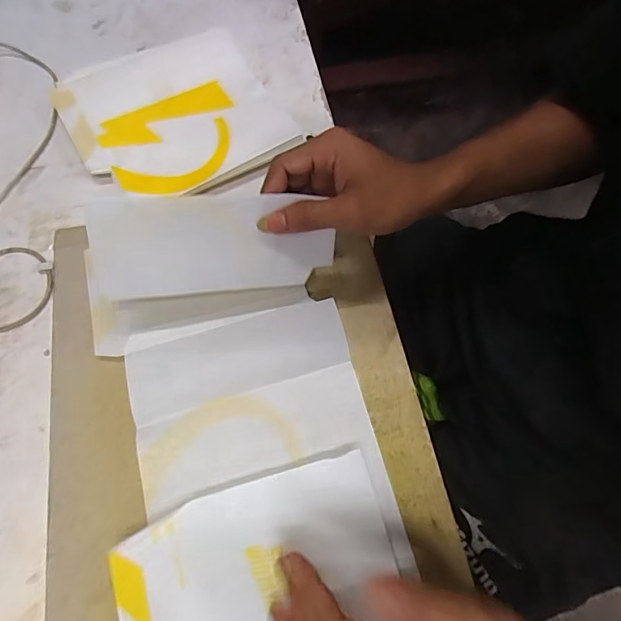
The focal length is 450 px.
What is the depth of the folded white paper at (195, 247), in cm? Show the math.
Opposite edges: (91, 250), (335, 232)
True size ≈ 17.6 cm
Size in the image = √((335 − 91)² + (250 − 232)²) = 245 px
Depth = focal length × true size / size in the image = 450 × 17.6 / 245 = 32.3 cm
